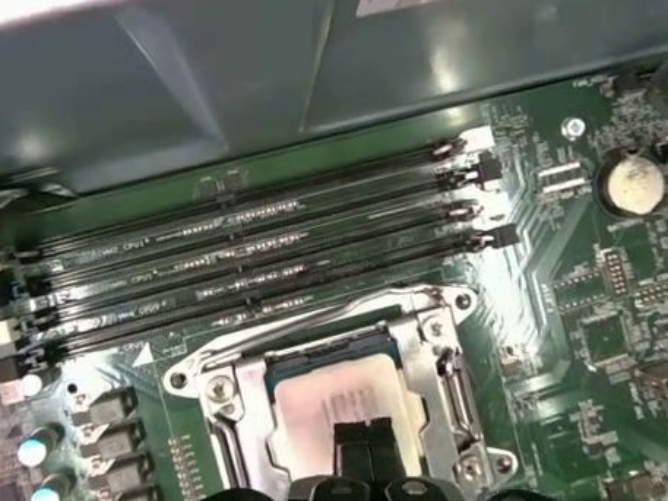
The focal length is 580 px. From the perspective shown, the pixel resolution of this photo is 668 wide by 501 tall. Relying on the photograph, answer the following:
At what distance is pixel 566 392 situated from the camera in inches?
7.76

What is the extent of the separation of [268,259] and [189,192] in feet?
0.106

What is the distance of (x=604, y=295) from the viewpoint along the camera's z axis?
198 millimetres

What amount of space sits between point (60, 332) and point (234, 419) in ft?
0.195

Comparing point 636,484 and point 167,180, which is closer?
point 167,180

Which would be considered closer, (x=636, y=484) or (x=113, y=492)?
(x=113, y=492)

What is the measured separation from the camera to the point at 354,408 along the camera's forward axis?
181mm

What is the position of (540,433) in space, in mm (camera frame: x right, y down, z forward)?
(69, 61, 196)

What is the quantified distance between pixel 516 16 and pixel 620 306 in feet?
0.420

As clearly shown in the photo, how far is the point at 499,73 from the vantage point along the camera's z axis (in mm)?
161

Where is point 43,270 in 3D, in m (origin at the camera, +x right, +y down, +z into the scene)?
(-0.088, 0.006, 0.175)

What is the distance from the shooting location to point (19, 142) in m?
0.113

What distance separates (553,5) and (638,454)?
0.534 ft

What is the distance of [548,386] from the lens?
196 millimetres

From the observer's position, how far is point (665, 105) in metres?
0.197

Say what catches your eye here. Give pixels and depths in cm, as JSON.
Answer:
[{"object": "case wall", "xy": [307, 54], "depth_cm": 9.8}, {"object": "coin battery", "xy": [627, 183], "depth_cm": 19.1}, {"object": "cpu cover", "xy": [448, 367], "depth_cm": 18.6}]

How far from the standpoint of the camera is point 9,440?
17.9 centimetres
